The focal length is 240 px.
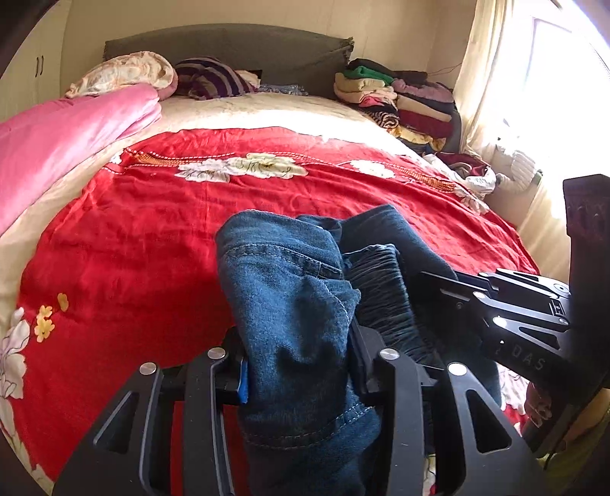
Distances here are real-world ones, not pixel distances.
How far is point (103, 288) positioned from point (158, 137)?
0.429 metres

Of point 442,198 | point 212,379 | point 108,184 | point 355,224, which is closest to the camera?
point 212,379

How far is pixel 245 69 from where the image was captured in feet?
4.452

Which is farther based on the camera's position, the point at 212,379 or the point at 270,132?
the point at 270,132

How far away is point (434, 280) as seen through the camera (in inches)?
4.90

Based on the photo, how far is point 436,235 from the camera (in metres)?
0.321

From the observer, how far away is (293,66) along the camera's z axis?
1.423 metres

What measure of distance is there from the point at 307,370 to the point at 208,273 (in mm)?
135

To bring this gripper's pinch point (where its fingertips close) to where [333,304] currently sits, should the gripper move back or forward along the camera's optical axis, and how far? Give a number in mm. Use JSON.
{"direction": "back", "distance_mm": 29}

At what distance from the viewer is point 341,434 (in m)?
0.077

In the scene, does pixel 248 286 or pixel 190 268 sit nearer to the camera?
pixel 248 286

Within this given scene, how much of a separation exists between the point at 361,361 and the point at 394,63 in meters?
2.686

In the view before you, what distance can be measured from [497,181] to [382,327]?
1.690 metres

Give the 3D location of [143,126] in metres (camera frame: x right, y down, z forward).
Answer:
(-0.501, -0.394, 0.534)

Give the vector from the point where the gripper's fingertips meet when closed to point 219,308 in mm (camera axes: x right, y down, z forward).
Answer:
(-64, 9, 38)

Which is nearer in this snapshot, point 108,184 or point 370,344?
point 370,344

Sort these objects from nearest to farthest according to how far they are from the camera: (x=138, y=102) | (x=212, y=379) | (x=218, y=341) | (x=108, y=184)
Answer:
(x=212, y=379)
(x=218, y=341)
(x=108, y=184)
(x=138, y=102)

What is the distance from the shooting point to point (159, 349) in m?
0.135

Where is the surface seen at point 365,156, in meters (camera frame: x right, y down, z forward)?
(0.148, -0.226, 0.511)

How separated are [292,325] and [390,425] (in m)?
0.056

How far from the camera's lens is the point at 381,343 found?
0.087 meters

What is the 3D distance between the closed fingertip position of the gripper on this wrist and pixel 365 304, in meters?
0.037

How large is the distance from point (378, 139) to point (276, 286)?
809mm

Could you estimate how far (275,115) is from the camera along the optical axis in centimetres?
76.5

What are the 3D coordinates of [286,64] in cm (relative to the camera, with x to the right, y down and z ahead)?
(-12.5, -146.5, 140.4)

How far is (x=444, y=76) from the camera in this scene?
1.362m

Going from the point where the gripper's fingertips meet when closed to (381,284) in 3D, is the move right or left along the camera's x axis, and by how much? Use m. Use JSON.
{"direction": "right", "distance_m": 0.048}
